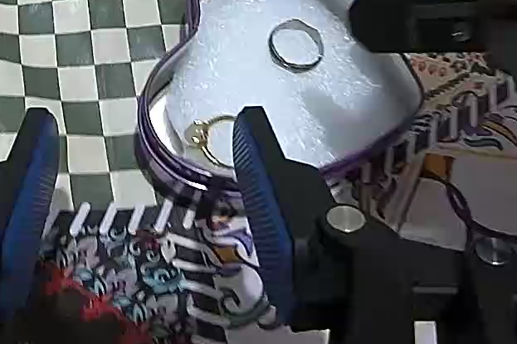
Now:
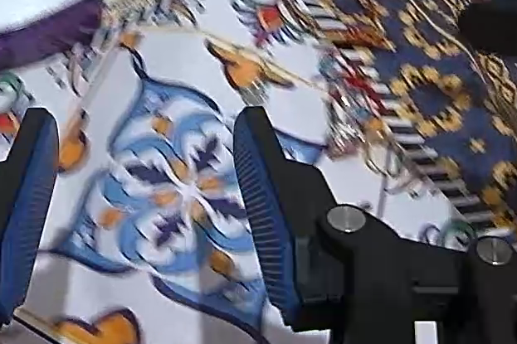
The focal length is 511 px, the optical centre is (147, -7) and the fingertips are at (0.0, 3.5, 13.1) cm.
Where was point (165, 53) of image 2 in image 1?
[489, 189]
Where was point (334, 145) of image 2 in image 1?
out of view
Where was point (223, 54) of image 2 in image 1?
out of view
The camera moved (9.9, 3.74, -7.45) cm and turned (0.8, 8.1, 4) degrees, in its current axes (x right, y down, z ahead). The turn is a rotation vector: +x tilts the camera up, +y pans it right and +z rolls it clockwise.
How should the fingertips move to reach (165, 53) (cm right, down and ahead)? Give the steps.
In image 1: (489, 189)
Lens distortion: too large to triangulate
Estimated depth ≈ 23.1 cm
Right of the camera = (x - centre x) · depth / focal length = (165 - 147) · 23.1 / 511 = 0.8 cm
Down from the camera = (y - centre y) · depth / focal length = (53 - (-7)) · 23.1 / 511 = 2.7 cm
From the fingertips = (right, down, depth) - fingertips = (0.8, 2.7, 23.1) - (0.0, 3.5, 13.1) = (0.8, -0.8, 10.0) cm
Would the fingertips close on that exact spot? no
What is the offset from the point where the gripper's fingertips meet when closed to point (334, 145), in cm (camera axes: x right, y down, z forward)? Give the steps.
In image 1: out of view, so can't triangulate
Estimated depth ≈ 19.7 cm
Right of the camera ≈ 7.8 cm
Down from the camera ≈ 6.3 cm
From the fingertips = (right, down, depth) - fingertips = (7.8, 6.3, 19.7) - (0.0, 3.5, 13.1) = (7.8, 2.8, 6.6) cm
Would the fingertips close on that exact spot? no
